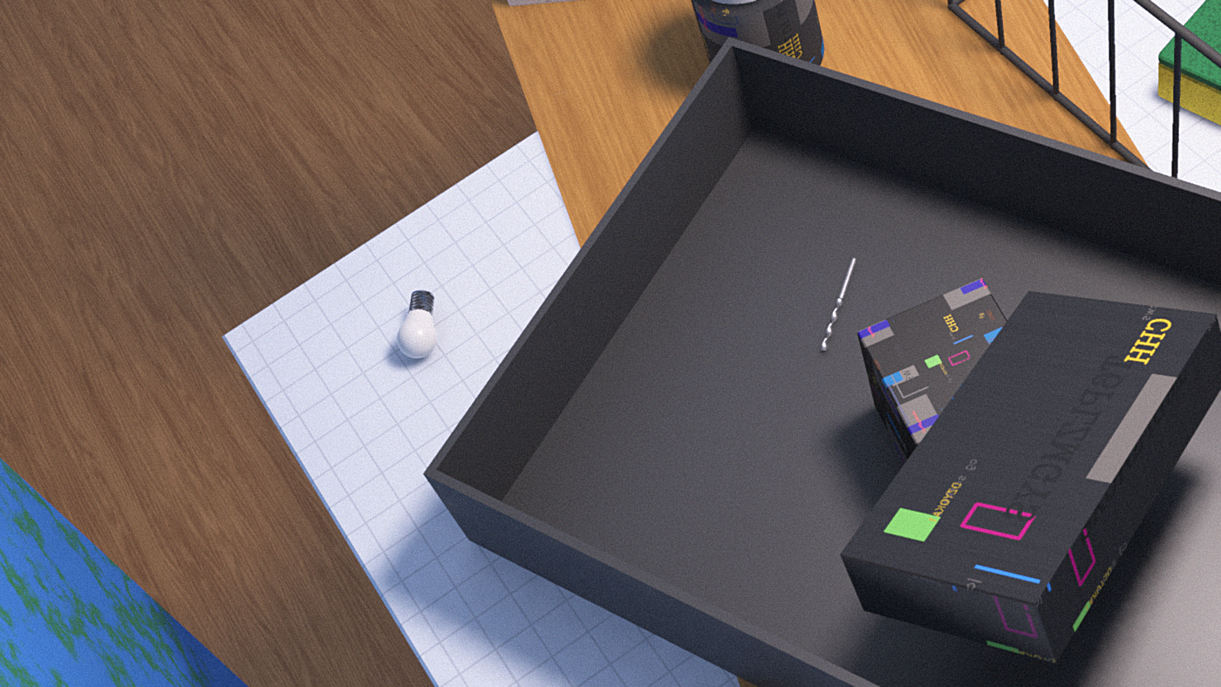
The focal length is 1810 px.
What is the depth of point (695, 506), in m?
0.926
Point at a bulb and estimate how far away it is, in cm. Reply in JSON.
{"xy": [418, 326], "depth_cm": 100.9}
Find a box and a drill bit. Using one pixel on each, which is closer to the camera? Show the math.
Box: pixel (1038, 472), depth: about 76.7 cm
Drill bit: pixel (839, 302), depth: about 96.7 cm
Depths: 76.7 < 96.7
Closer to the camera: box
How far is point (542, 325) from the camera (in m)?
0.927
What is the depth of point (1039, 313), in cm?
84.8
